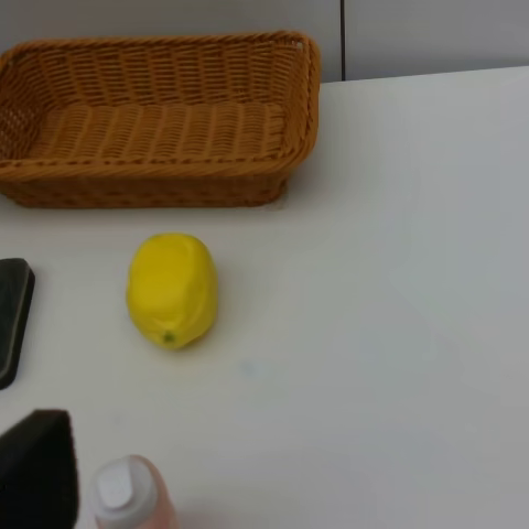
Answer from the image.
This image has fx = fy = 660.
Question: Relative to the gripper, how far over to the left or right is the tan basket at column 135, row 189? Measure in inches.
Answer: 4.7 in left

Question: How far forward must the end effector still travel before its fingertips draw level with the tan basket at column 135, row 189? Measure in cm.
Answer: Approximately 40.2 cm

